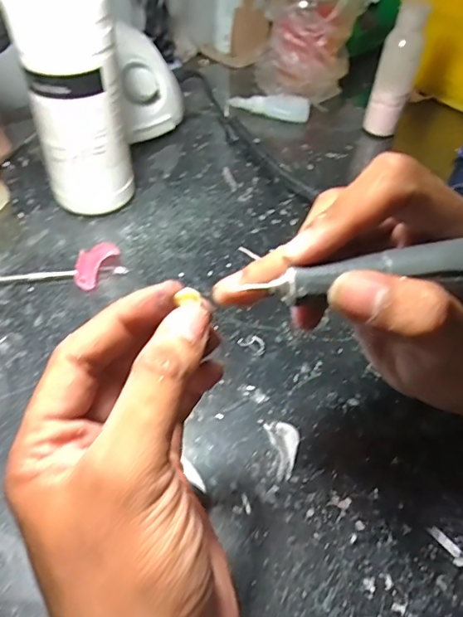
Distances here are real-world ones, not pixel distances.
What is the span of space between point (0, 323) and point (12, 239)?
92 millimetres

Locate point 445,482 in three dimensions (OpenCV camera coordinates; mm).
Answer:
(121, 98, 267)

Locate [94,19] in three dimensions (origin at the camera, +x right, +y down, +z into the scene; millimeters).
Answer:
(-87, -184, 300)

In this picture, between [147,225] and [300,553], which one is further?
[147,225]

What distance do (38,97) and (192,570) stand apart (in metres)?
0.317

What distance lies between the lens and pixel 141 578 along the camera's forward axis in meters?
0.134

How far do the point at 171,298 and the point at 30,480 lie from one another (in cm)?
8.0

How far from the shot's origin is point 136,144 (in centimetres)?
46.9

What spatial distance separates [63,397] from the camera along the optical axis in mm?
173

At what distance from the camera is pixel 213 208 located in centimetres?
41.9

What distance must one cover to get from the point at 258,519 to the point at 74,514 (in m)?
0.133

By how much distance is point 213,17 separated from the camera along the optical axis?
24.77 inches

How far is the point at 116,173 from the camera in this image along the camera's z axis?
0.386 metres

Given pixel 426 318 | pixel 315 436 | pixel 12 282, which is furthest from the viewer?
pixel 12 282

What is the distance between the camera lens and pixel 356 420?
0.290m

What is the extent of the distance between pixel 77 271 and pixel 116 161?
0.098 m

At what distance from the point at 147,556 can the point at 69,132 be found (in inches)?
11.88

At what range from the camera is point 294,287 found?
0.166 metres

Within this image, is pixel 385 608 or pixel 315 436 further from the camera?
pixel 315 436

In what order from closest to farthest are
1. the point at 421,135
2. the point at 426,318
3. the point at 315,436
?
1. the point at 426,318
2. the point at 315,436
3. the point at 421,135

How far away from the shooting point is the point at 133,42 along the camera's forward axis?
0.472m

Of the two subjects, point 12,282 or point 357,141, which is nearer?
point 12,282

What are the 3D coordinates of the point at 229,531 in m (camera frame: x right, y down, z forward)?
(-0.001, 0.116, 0.245)
